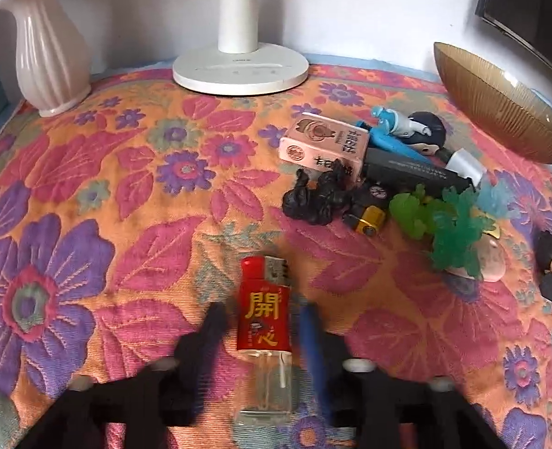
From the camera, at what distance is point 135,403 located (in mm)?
59

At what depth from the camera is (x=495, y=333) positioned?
12.1 cm

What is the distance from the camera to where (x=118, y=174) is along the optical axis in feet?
0.566

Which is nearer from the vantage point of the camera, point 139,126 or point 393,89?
point 139,126

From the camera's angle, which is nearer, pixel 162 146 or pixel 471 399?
pixel 471 399

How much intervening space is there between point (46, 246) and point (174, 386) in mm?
125

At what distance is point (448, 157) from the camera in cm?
20.5

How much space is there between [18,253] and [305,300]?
0.174m

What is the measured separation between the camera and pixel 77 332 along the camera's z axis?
0.104m

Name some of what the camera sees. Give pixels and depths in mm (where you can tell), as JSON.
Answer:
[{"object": "red lighter", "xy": [264, 313], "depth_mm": 114}, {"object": "pink box", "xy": [323, 146], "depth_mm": 175}, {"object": "pink vase", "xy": [48, 49]}]

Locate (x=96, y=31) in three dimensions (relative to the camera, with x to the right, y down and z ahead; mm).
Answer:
(-254, -288, 282)

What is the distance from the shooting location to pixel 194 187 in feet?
0.556

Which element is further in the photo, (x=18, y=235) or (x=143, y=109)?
(x=143, y=109)

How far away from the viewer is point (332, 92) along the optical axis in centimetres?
27.4

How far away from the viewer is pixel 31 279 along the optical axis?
0.375 feet

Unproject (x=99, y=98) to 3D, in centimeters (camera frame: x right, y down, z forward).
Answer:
(-18.8, -13.9, 24.3)

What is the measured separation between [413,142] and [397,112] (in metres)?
0.029

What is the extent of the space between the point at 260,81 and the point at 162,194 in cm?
15.6
